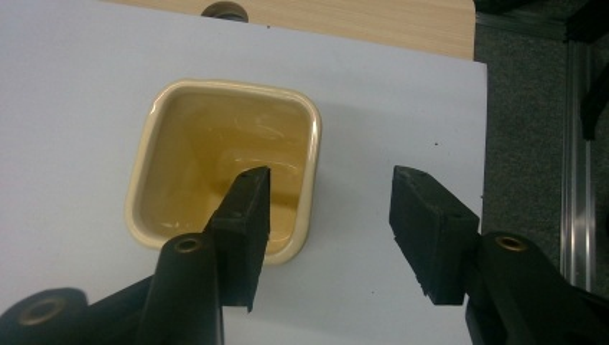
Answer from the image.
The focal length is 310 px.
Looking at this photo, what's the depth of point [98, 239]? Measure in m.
0.245 meters
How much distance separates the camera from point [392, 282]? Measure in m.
0.236 meters
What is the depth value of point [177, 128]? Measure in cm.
17.5 centimeters
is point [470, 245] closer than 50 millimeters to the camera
No
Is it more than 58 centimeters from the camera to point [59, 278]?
No
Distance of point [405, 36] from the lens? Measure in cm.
31.0 centimeters
